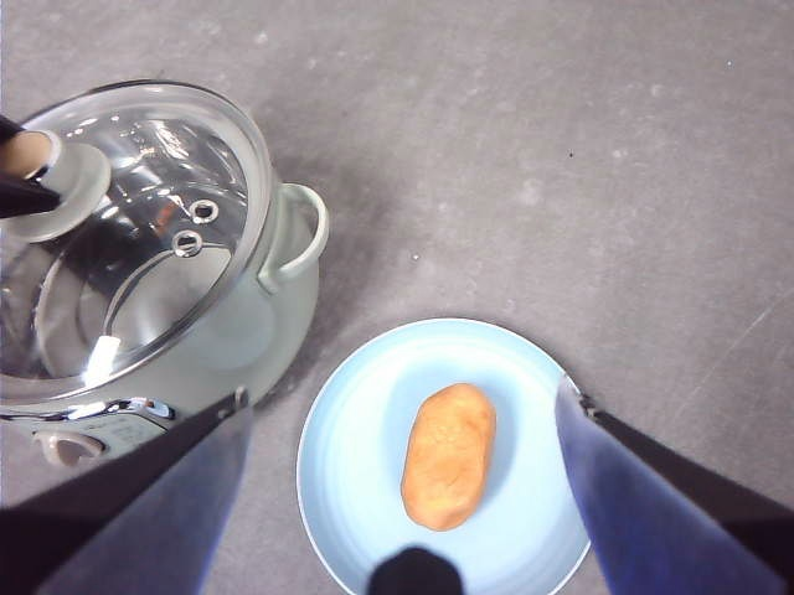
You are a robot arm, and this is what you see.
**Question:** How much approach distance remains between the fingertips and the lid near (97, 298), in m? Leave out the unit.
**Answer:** 0.311

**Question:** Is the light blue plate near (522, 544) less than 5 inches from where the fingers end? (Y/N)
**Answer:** N

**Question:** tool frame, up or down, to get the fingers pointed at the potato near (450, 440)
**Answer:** down

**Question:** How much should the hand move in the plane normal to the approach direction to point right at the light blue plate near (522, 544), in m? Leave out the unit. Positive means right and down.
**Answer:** (0.074, 0.204)

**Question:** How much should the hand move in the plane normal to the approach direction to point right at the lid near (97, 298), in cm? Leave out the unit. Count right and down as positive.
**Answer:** (-25.1, 9.5)

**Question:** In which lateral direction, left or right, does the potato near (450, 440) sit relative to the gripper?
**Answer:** right

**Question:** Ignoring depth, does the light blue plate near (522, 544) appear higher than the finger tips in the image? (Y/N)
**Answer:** N

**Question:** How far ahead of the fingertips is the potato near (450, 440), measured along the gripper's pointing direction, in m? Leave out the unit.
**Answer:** 0.168

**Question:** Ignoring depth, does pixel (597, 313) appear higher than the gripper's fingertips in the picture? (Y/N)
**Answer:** Y

